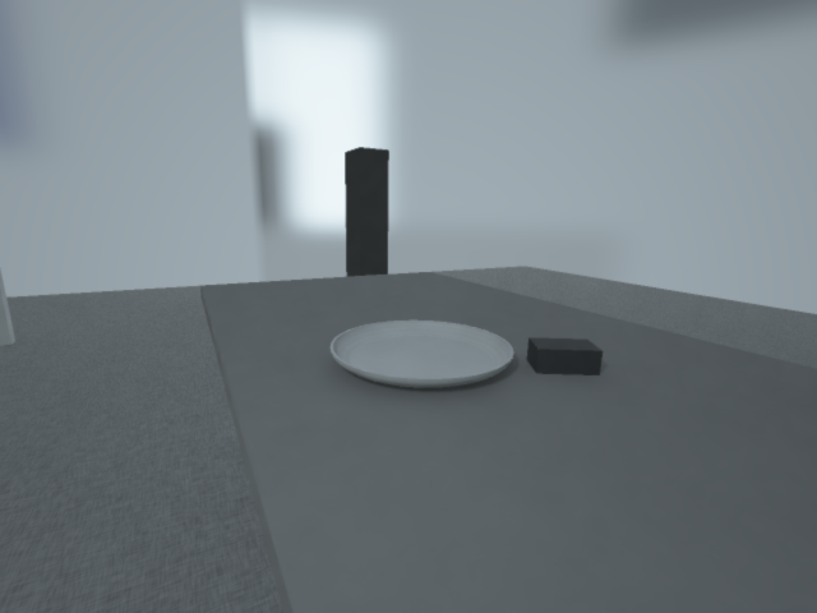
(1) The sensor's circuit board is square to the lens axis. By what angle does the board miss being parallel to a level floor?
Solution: Approx. 77°
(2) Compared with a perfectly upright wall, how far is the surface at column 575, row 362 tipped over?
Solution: Approx. 0°
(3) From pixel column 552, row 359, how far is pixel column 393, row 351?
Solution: Approx. 17.4cm
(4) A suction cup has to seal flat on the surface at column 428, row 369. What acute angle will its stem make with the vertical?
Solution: Approx. 0°
